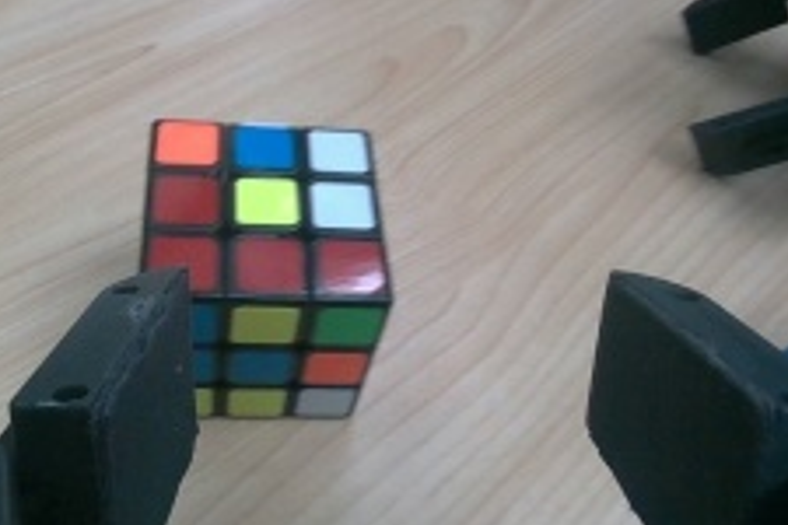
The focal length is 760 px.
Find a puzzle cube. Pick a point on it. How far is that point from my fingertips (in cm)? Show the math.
Where the fingertips would meet: pixel (390, 352), depth ≈ 11.4 cm
Puzzle cube: pixel (260, 190), depth ≈ 18.1 cm
Ahead = object depth - fingertip depth = 18.1 - 11.4 = 6.7 cm
Right of the fingertips ≈ -2.5 cm
Down from the fingertips ≈ -3.4 cm
Straight-line distance = √(ahead² + right² + down²) = √(6.7² + (-2.5)² + (-3.4)²) = 7.9 cm
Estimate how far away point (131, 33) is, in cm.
29.7
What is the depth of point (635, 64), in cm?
33.0
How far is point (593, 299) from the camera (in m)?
0.251
